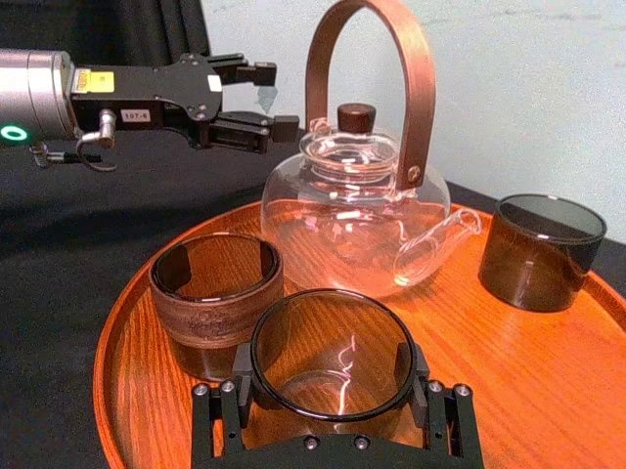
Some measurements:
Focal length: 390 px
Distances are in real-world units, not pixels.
Q1. Estimate the distance that separates the point at (541, 29) and the point at (307, 340). Reply in plain English.
A1. 36.0 centimeters or so.

Q2. Measure the point at (40, 246) to the point at (59, 43), straight line. Reply in plain English.
A2. 63.4 centimeters or so.

Q3. the depth at the point at (40, 246)? Reply in plain English.
A3. About 34.5 centimeters.

Q4. In terms of distance from the camera, does the point at (543, 453) exceed the point at (224, 169)? Return a boolean.
A4. false

Q5. How far is the point at (576, 270) from where the picture was taken? Reply in plain English.
A5. 24.2 centimeters from the camera.

Q6. Can you tell if the point at (59, 43) is more than 200 centimeters away from the camera? Return a boolean.
A6. false

Q7. Of the point at (541, 29) and the point at (307, 340), which one is farther from the camera? Reply in plain English.
A7. The farther one is the point at (541, 29).

